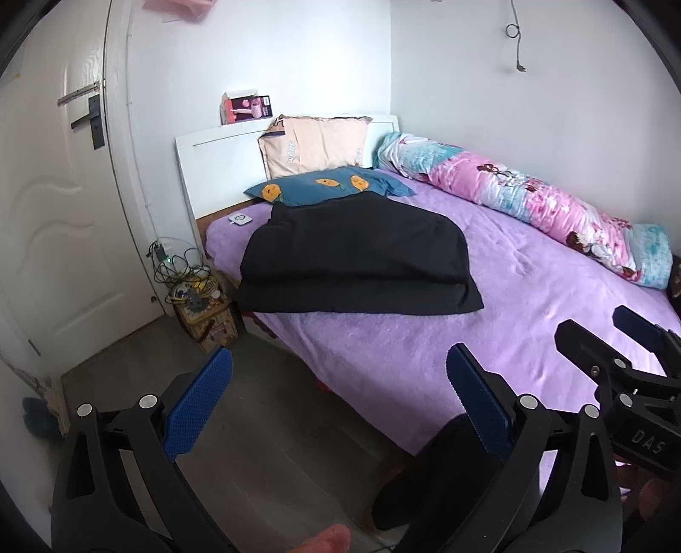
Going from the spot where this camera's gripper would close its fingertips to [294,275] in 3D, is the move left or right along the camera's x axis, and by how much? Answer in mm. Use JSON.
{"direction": "left", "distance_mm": 91}

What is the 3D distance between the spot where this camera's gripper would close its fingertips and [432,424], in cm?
40.9

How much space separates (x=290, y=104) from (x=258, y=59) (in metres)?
0.30

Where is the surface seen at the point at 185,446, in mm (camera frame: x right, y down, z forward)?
(-53, 59, 68)

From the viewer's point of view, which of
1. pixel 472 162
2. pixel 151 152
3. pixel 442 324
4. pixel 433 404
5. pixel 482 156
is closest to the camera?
pixel 433 404

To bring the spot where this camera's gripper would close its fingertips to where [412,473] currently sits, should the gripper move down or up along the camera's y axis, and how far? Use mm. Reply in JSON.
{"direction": "down", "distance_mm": 266}

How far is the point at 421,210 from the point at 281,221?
38.0cm

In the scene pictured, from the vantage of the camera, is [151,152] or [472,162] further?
[472,162]

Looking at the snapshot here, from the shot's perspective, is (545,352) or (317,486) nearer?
(545,352)

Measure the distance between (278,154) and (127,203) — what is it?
693 mm

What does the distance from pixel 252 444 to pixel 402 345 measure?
598mm

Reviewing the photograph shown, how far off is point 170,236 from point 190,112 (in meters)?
0.54

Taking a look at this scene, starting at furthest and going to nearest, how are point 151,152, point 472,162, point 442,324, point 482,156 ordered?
point 482,156 → point 472,162 → point 151,152 → point 442,324

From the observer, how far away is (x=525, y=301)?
0.61 meters

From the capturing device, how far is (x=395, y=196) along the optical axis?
118.1 cm

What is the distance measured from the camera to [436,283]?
57.6 cm

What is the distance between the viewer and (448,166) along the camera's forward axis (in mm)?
1213

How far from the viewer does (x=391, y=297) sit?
573mm

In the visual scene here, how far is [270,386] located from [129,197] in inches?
37.20

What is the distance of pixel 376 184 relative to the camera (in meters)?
1.15

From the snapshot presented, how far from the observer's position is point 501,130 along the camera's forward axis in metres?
1.18

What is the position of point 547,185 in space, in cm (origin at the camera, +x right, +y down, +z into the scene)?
(112.4, -50.3, 100.9)

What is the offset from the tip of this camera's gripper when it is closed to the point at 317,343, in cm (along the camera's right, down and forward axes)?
(-4.2, 10.8, 45.5)

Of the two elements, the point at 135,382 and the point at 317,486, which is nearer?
the point at 317,486

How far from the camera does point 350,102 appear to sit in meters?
1.35

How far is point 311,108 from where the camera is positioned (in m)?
1.19

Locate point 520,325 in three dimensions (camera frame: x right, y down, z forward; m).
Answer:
(0.463, 0.113, 0.545)
